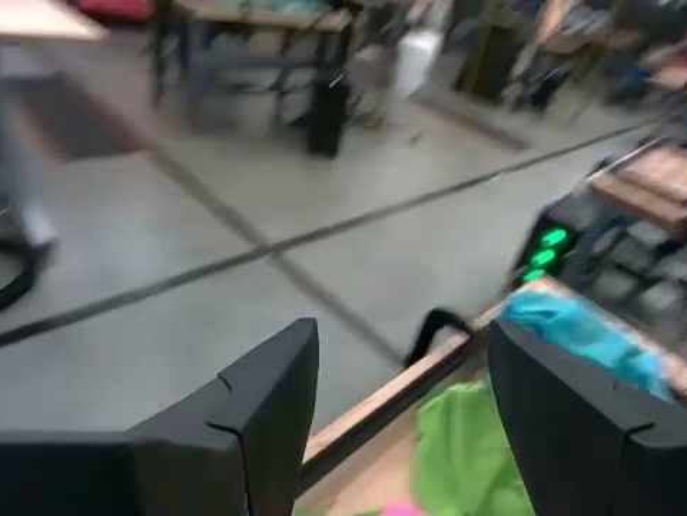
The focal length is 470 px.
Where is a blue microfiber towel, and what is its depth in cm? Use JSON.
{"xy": [558, 317], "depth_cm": 58.4}
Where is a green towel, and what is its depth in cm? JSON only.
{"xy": [467, 473], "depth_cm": 51.8}
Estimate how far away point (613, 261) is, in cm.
259.7
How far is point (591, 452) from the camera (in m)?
0.066
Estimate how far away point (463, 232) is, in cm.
296.8
